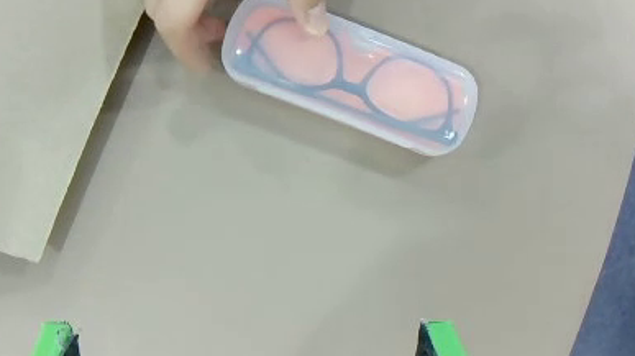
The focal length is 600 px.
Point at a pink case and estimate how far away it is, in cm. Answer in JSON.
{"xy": [351, 87], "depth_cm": 36.0}
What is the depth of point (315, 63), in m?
0.36
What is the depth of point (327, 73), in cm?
35.9
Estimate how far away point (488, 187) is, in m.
0.38
